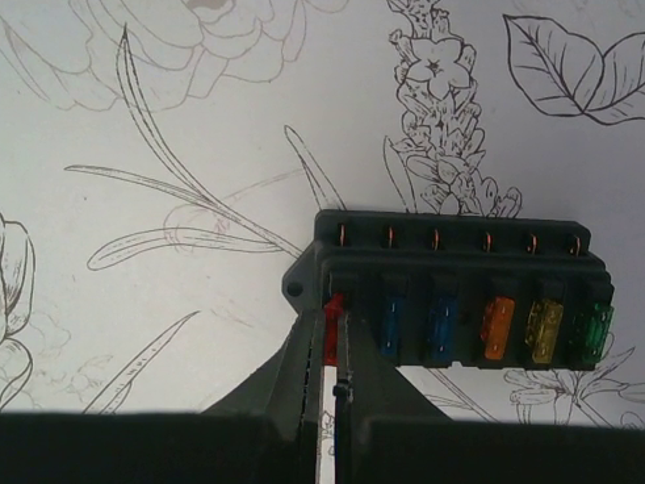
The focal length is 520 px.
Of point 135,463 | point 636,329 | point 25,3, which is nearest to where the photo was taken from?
point 135,463

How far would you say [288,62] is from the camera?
16.2 cm

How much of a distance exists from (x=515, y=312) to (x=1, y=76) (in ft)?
0.569

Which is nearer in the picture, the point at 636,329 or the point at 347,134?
the point at 347,134

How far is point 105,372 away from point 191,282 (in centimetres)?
5.0

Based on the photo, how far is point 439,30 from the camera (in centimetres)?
16.0

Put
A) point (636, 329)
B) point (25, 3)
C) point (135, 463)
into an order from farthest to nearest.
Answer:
1. point (636, 329)
2. point (25, 3)
3. point (135, 463)

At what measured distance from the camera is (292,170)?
171 mm

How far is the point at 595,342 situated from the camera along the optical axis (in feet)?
0.507

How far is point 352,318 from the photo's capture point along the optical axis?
13.2 centimetres

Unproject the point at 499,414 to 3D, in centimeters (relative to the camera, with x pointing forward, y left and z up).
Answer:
(20.2, -7.1, -6.9)

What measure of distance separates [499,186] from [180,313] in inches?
4.73

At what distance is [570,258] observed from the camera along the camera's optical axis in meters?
0.163

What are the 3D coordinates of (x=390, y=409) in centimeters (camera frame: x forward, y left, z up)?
(7.7, -1.0, -2.5)

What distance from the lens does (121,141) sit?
167 mm

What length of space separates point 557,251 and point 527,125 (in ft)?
0.141

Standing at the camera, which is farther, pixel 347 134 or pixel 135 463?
pixel 347 134

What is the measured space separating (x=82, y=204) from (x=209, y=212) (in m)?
0.042

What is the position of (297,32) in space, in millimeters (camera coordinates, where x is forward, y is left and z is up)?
(160, 8, 64)

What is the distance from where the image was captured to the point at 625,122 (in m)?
0.170

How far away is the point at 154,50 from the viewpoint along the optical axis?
0.525ft

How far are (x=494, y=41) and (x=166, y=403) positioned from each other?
172 millimetres
